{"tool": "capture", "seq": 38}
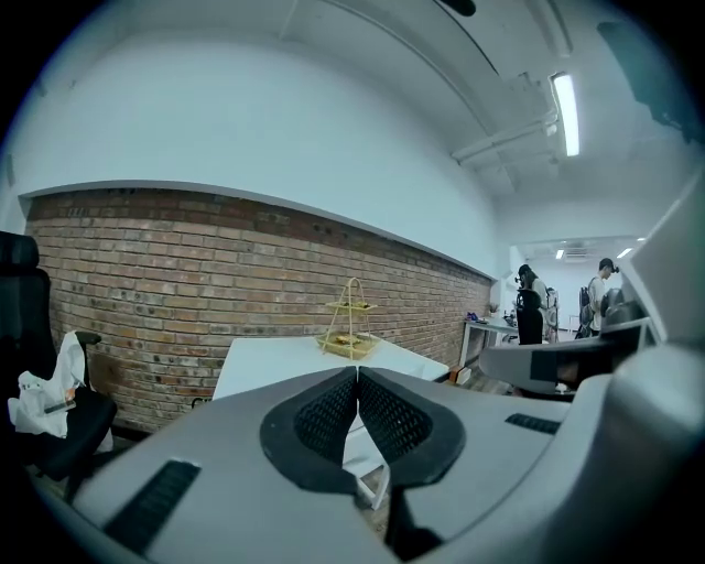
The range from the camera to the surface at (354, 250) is 102.9 centimeters.
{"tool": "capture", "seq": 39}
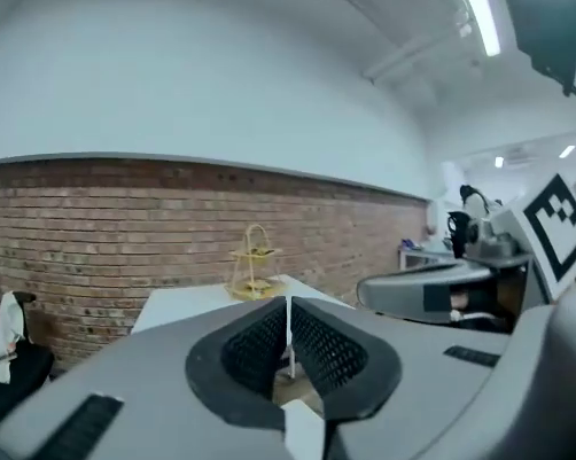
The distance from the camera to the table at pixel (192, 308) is 64.5 centimeters.
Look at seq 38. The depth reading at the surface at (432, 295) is 147.2 centimeters.
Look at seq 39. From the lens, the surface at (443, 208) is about 235.5 centimeters away.
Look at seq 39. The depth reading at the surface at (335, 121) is 118.2 centimeters.
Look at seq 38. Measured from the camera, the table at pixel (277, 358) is 57.6 centimeters away.
